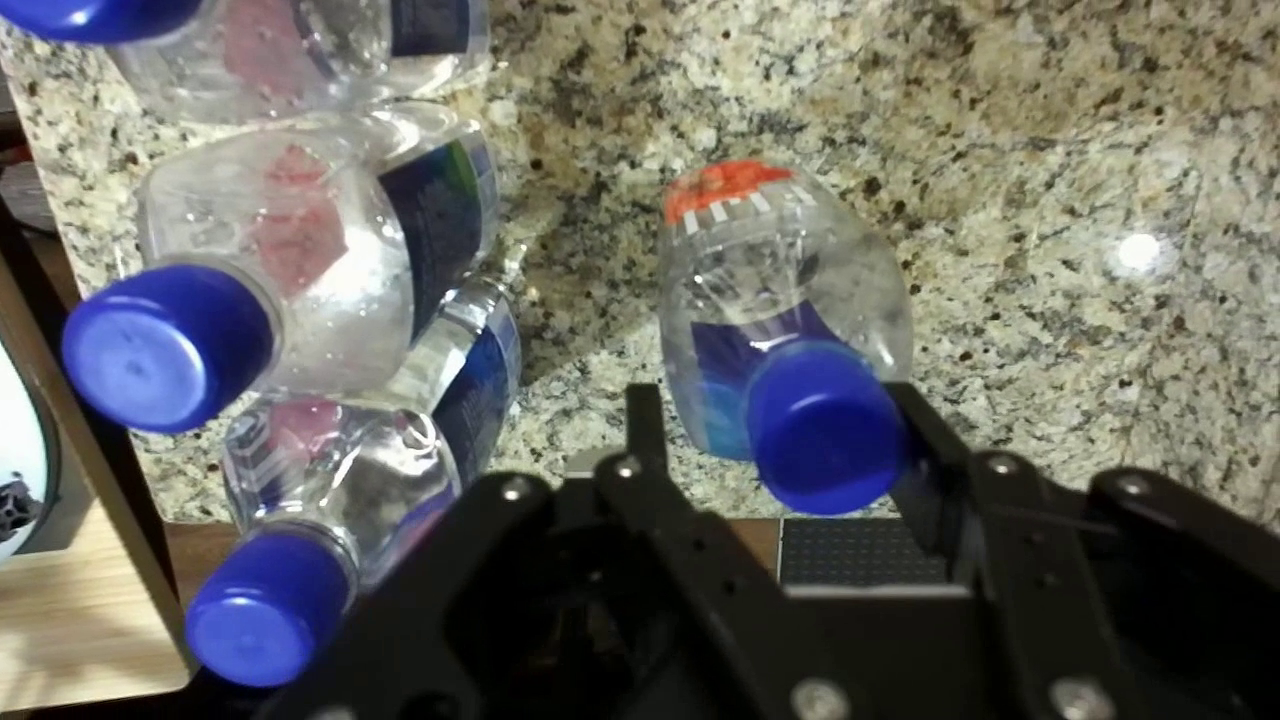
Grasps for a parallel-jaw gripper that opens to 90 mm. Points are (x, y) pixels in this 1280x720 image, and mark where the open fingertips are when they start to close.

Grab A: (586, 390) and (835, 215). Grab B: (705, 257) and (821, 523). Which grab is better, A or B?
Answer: B

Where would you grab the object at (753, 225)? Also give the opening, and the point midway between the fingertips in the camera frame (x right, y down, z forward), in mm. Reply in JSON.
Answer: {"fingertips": [[686, 451], [918, 295]], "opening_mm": 63, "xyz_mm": [34, 3, 166]}

